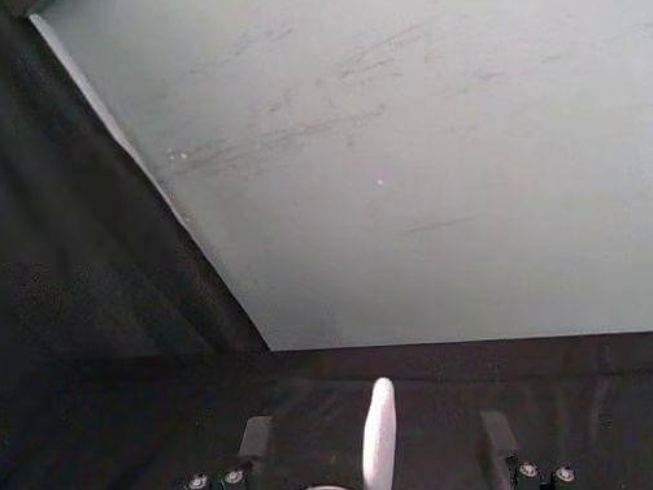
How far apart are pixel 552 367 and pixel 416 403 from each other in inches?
4.24

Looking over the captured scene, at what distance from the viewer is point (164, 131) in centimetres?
87.0

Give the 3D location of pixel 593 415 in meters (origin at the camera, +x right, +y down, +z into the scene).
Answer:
(0.174, 0.111, 0.327)

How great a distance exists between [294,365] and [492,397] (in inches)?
8.61

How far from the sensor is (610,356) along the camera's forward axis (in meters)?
0.352

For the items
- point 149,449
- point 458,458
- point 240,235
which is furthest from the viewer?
point 240,235

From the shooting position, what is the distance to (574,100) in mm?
577

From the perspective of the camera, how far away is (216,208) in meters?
0.929

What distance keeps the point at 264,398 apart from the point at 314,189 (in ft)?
1.269

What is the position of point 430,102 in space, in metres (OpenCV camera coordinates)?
(0.133, -0.183, 0.648)

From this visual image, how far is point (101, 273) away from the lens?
931 millimetres

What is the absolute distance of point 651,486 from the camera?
279 mm

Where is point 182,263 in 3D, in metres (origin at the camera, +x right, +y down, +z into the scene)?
(-0.269, 0.034, 0.965)

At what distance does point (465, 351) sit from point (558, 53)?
1.172 ft

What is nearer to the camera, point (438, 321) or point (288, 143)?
point (288, 143)

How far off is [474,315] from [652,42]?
1.522 ft

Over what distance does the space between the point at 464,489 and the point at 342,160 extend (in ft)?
1.687

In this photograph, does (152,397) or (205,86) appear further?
(205,86)

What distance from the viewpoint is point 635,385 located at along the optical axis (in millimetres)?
328

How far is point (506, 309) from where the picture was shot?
0.797 meters

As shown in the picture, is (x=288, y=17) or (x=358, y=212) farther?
(x=358, y=212)

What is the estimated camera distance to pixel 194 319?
3.329ft

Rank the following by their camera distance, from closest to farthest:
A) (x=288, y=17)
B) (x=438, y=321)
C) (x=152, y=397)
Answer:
(x=152, y=397), (x=288, y=17), (x=438, y=321)
